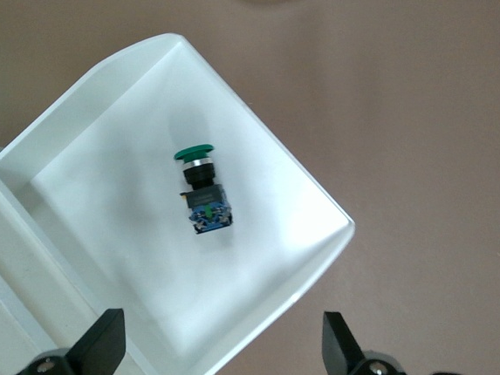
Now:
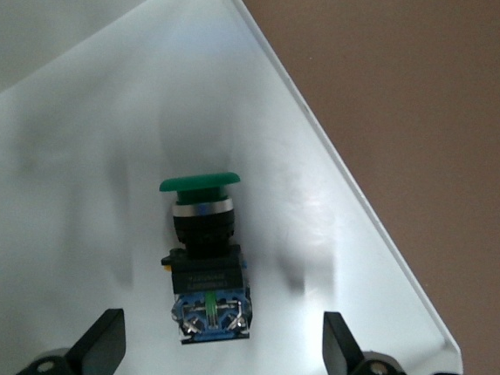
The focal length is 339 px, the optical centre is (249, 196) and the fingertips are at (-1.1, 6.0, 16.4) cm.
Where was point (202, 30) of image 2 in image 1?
[184, 77]
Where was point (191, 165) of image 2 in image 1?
[189, 147]
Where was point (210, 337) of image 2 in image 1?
[210, 228]
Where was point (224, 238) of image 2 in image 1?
[209, 177]
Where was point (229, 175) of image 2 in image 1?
[207, 145]
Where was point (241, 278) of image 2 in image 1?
[221, 195]
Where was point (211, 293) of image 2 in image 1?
[207, 205]
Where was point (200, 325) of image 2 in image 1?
[204, 223]
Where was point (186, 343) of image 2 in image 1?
[198, 233]
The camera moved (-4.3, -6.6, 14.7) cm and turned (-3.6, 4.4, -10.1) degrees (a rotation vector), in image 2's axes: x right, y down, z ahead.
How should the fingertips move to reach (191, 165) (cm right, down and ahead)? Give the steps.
Match in image 1: (189, 147)
Lens distortion: small
With the camera's turn undone = (189, 147) rotated by (3.6, -4.4, 10.1) degrees = (173, 112)
Shift in y = 112 − 165 = -53 px
Pixels from centre = 112 − 196 = -84 px
Depth = (focal length × move down − pixels from centre × move ahead) / shift = (339 × (-6.6) − (-84) × 14.7) / (-53) = (-2237.4 − (-1234.8)) / (-53) = -1002.6 / (-53) = 18.9 cm
Right of the camera = (x − centre x) × depth / focal length = (191 − 249) × 18.9 / 339 = -3.2 cm
Down from the camera = (y − centre y) × depth / focal length = (165 − 196) × 18.9 / 339 = -1.7 cm
From the fingertips = (right, down, depth) − fingertips = (-3.2, -1.7, 18.9) − (-1.1, 6.0, 16.4) = (-2.1, -7.7, 2.5) cm
Would the fingertips close on that exact spot? no
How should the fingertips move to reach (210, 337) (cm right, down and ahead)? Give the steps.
Match in image 1: (210, 228)
Lens distortion: small
With the camera's turn undone = (210, 228) rotated by (3.6, -4.4, 10.1) degrees = (180, 197)
Shift in y = 197 − 337 = -140 px
Pixels from centre = 197 − 196 = 1 px
Depth = (focal length × move down − pixels from centre × move ahead) / shift = (339 × (-6.6) − 1 × 14.7) / (-140) = (-2237.4 − 14.7) / (-140) = -2252.1 / (-140) = 16.1 cm
Right of the camera = (x − centre x) × depth / focal length = (210 − 249) × 16.1 / 339 = -1.9 cm
Down from the camera = (y − centre y) × depth / focal length = (337 − 196) × 16.1 / 339 = 6.7 cm
From the fingertips = (right, down, depth) − fingertips = (-1.9, 6.7, 16.1) − (-1.1, 6.0, 16.4) = (-0.8, 0.7, -0.3) cm
Would the fingertips close on that exact spot? yes
